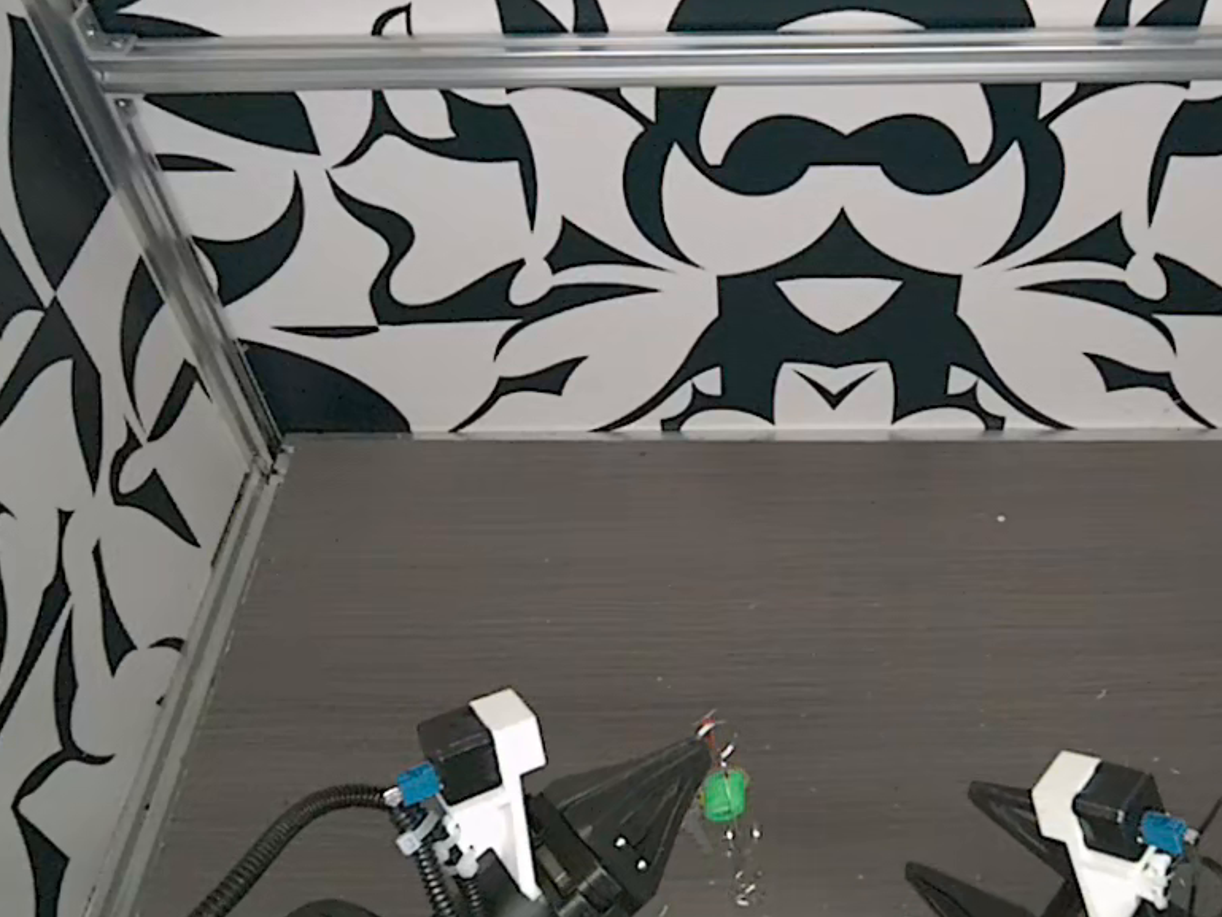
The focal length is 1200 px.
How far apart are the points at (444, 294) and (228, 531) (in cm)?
33.7
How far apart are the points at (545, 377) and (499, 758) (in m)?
0.74
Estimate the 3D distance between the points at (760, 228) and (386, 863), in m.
0.74
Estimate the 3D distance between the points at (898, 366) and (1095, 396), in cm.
21.0
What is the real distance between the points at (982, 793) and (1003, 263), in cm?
63.2
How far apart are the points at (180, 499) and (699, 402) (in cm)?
50.2
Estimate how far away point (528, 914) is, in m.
0.56
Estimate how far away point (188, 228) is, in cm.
108.3
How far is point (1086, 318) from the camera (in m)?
1.18
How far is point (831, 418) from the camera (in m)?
1.26
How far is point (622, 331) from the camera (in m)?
1.17
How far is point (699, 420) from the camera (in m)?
1.25
